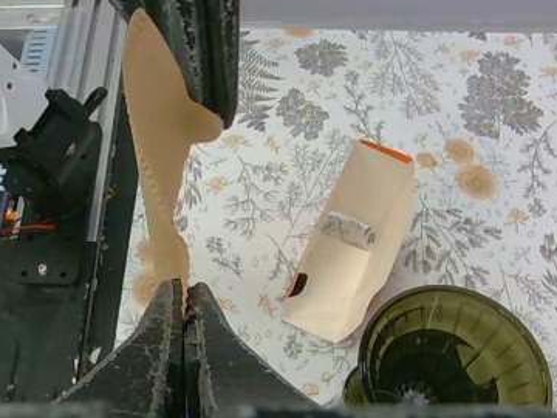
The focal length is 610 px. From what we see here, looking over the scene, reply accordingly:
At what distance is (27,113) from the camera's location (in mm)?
483

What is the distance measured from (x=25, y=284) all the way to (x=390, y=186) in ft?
1.176

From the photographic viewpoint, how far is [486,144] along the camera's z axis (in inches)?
27.39

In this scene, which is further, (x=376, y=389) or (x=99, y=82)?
(x=99, y=82)

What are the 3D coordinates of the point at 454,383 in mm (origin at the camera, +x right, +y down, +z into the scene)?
(113, 114, 411)

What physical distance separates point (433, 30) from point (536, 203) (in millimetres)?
285

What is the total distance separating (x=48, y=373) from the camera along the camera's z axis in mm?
534

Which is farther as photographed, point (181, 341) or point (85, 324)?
point (85, 324)

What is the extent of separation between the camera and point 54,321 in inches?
21.98

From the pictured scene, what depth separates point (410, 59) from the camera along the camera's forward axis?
0.752 metres

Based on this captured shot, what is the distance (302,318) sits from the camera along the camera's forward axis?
58.0 cm

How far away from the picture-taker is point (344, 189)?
58.2cm

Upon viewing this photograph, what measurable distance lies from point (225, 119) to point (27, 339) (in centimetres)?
46.7

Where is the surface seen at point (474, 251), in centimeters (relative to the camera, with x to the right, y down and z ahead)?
(19.1, 4.3, 62.9)

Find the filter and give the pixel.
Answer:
(158,146)

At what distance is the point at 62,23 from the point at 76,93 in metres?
0.120

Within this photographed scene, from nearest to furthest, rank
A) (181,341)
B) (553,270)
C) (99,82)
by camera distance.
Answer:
(181,341) → (553,270) → (99,82)

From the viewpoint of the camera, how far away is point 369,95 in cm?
72.2
